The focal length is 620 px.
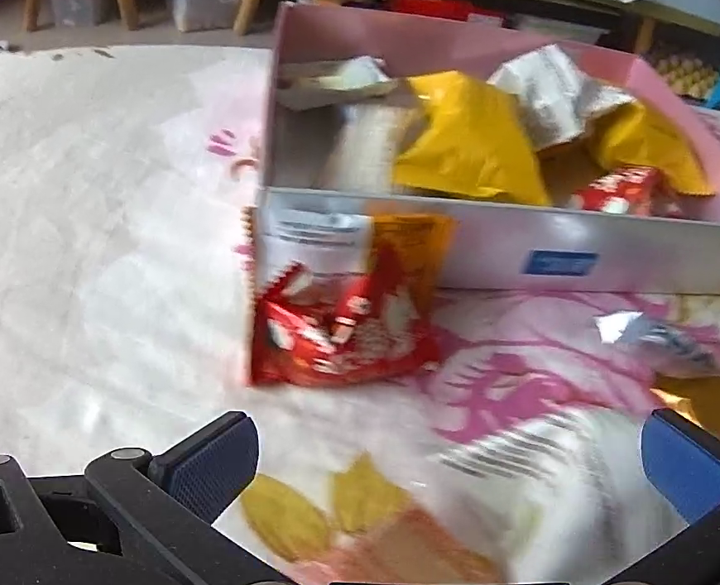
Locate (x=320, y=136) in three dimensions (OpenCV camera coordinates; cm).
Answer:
(-2.2, -8.1, 31.9)

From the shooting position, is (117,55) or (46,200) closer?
(46,200)

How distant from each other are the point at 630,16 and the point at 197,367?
1.310 m

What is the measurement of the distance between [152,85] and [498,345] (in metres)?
0.256

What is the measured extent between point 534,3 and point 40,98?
1.049 metres

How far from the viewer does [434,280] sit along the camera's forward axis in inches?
9.42

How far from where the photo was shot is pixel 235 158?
1.009 ft

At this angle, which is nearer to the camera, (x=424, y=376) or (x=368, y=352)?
(x=368, y=352)

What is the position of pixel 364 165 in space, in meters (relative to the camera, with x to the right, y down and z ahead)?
(0.001, -0.055, 0.265)

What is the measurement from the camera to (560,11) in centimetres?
111.7

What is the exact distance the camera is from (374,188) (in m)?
0.260

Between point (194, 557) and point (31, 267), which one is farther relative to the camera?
point (31, 267)

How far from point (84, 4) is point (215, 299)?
1.077m

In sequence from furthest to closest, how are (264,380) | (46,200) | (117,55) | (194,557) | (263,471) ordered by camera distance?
(117,55) → (46,200) → (264,380) → (263,471) → (194,557)

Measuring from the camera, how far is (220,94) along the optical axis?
0.349 m

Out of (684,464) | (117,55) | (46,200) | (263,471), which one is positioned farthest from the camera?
(117,55)

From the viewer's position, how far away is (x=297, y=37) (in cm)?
35.7

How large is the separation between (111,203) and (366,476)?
0.567 ft

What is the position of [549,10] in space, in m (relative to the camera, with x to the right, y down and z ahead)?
(0.367, -0.570, 1.111)

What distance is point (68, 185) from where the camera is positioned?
27.7 centimetres

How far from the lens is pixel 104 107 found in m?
0.325

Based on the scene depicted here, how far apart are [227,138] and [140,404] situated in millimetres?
165

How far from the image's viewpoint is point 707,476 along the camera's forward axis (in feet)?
0.315
